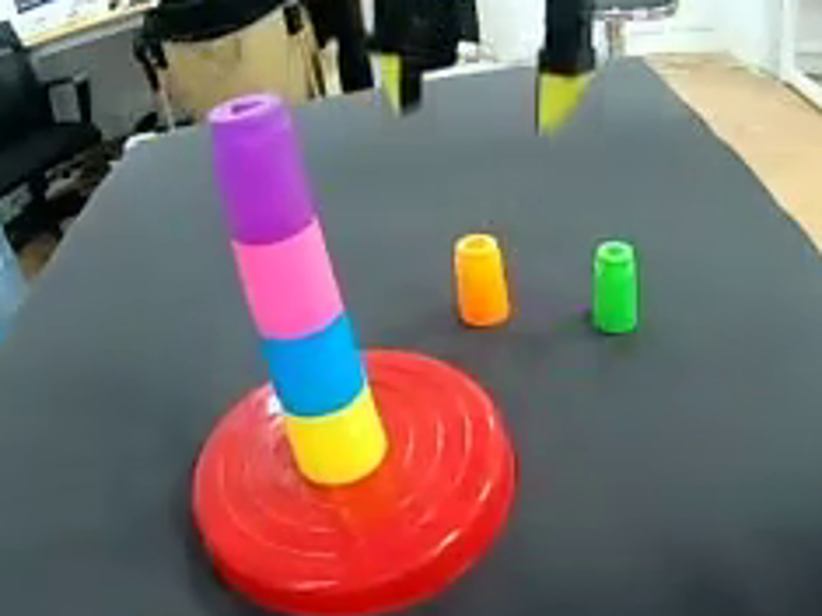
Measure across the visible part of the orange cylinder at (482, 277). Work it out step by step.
Real size ≈ 6.0 cm
Edge pixels: (482, 236), (482, 327)
Size in the image = 327 - 236 = 91 px
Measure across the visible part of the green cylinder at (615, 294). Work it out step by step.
Real size ≈ 5.8 cm
Edge pixels: (615, 243), (615, 334)
Size in the image = 334 - 243 = 91 px
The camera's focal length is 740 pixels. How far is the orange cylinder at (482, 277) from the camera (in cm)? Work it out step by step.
Depth = focal length * real size / size in the image = 740 * 6.0 / 91 = 48.8 cm
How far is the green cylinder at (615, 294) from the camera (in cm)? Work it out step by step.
Depth = focal length * real size / size in the image = 740 * 5.8 / 91 = 47.2 cm
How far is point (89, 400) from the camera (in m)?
0.47
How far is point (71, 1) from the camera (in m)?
2.65
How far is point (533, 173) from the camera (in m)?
0.66
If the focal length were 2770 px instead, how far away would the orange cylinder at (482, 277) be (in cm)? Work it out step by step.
Depth = focal length * real size / size in the image = 2770 * 6.0 / 91 = 182.6 cm
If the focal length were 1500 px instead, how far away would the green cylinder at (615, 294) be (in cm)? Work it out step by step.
Depth = focal length * real size / size in the image = 1500 * 5.8 / 91 = 95.6 cm
